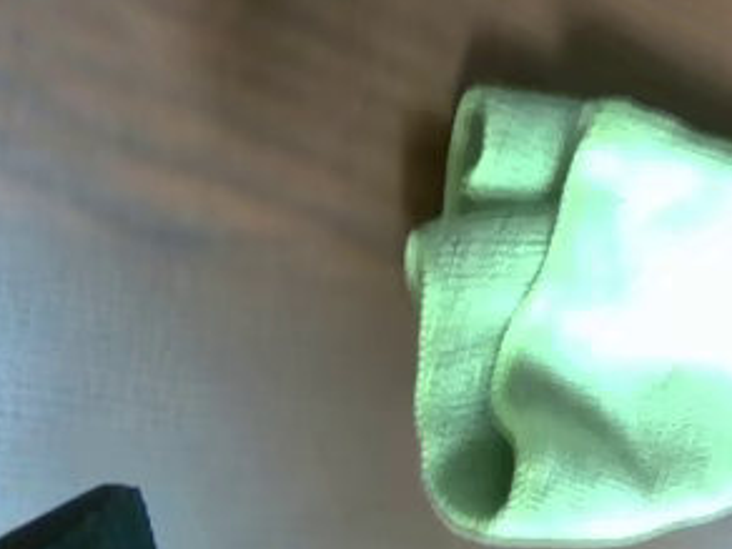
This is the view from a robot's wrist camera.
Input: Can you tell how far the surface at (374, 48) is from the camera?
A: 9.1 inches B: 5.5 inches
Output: A
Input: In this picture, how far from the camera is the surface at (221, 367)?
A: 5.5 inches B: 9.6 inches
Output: B
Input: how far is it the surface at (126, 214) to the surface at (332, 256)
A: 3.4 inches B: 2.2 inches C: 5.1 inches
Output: B
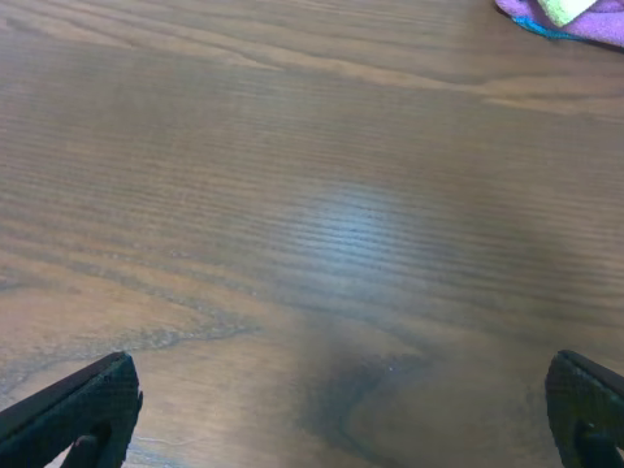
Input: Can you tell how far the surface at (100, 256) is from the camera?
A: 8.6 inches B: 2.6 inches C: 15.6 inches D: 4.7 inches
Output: A
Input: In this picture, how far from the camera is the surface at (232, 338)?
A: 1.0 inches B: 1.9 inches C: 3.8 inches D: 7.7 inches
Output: D
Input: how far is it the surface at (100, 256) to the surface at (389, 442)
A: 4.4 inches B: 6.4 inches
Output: B
